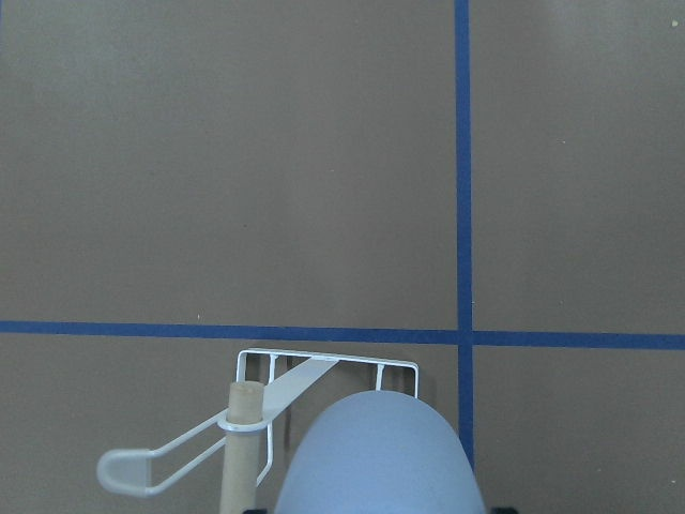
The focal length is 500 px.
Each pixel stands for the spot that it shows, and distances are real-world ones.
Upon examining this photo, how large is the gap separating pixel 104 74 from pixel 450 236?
314mm

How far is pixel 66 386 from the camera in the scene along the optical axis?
40.9 centimetres

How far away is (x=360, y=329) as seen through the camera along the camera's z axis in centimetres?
36.5

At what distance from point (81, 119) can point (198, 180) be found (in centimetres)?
12.1

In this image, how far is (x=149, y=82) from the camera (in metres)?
0.406

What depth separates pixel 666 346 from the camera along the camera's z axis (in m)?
0.326

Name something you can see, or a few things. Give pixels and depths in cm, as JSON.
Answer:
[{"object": "cup", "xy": [375, 455], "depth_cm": 14.5}]

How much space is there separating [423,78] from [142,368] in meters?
0.311

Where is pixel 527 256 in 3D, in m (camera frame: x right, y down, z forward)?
(0.128, -0.002, 0.345)

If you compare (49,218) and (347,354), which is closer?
(347,354)

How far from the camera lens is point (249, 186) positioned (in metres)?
0.386

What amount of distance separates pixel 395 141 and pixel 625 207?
16.3 centimetres

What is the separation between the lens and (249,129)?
38.8 centimetres

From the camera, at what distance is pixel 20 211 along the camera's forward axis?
42.5 centimetres

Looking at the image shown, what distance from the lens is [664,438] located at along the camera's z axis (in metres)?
0.324

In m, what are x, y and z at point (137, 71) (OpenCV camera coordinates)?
(-0.169, -0.155, 0.409)

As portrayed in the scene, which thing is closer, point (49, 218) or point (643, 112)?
point (643, 112)

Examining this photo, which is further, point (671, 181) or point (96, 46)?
point (96, 46)
